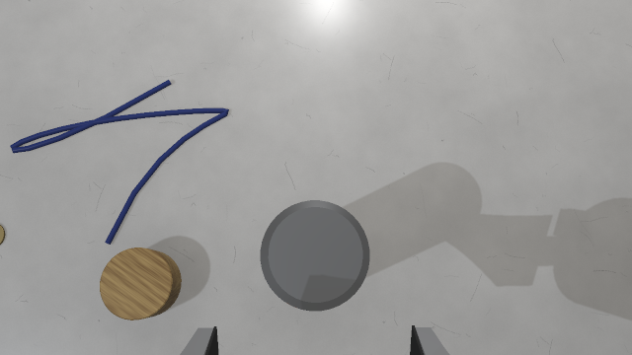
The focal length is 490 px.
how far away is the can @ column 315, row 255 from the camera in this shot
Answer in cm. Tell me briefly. Its depth is about 23.4 centimeters.
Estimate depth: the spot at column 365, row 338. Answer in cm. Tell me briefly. I'd say 35.6 centimeters.
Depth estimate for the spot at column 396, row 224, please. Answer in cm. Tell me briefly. Somewhere near 37.4 centimeters.
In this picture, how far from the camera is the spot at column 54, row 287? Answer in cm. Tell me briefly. It's roughly 35.3 centimeters from the lens.
